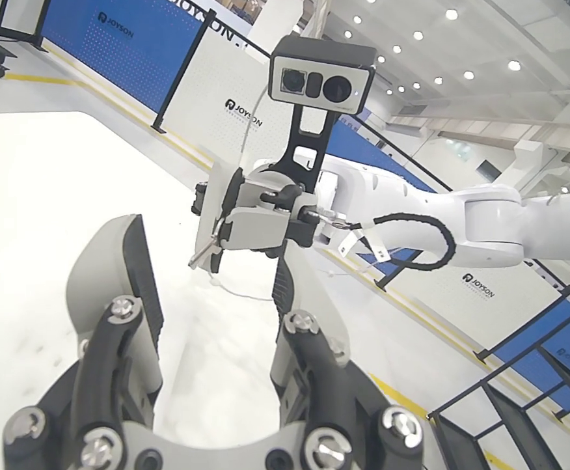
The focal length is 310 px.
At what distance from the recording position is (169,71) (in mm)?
3042

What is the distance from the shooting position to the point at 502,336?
4.347 metres

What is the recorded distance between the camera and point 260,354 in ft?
1.345

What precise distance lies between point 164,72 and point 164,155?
3.111 feet

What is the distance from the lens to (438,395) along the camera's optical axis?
2726 millimetres

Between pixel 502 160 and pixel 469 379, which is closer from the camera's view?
pixel 469 379

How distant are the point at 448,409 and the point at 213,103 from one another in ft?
11.413

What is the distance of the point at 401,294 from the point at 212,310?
4077 mm

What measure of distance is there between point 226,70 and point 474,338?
4424mm

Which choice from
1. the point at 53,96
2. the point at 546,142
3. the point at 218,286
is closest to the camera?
the point at 218,286

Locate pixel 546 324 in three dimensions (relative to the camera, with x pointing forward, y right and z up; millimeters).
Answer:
(4149, 3145, -1081)

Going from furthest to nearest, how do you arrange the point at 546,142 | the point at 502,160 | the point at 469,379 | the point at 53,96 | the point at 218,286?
the point at 502,160 > the point at 546,142 > the point at 469,379 > the point at 53,96 > the point at 218,286

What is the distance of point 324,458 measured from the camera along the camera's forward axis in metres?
0.061

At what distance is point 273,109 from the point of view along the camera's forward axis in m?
3.234

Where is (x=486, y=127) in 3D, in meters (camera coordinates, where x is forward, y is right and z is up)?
(6.486, 3.705, 1.992)

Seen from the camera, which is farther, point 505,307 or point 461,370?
point 505,307

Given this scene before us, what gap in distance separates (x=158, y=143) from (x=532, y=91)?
245.14 inches

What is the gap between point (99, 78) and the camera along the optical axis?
10.013 ft

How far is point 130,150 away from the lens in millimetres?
606

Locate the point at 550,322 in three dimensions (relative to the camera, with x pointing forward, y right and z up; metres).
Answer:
(4.135, 3.173, -1.053)

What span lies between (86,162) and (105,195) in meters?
0.086

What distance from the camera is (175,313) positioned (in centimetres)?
35.0

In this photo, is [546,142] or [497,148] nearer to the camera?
[546,142]
